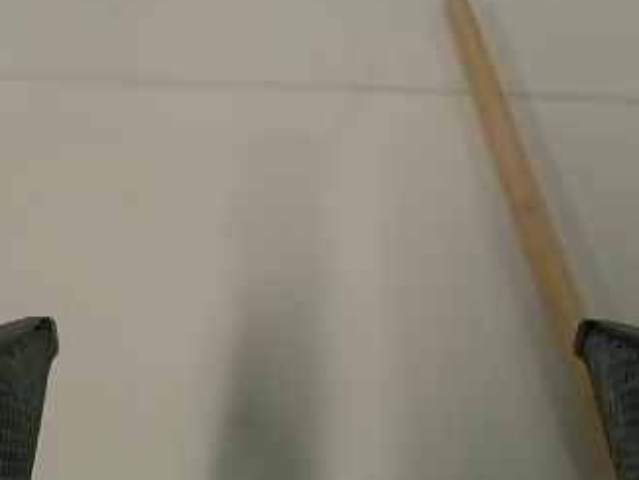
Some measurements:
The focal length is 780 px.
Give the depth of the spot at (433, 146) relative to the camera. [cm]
Depth: 20.5 cm.

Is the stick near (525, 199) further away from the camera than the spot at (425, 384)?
yes

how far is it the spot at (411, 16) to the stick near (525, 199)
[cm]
Just about 8.3 cm.

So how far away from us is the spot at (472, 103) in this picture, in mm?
Roughly 214 mm from the viewpoint.

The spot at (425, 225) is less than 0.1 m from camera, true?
no

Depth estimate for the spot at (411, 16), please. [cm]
Roughly 24.3 cm.

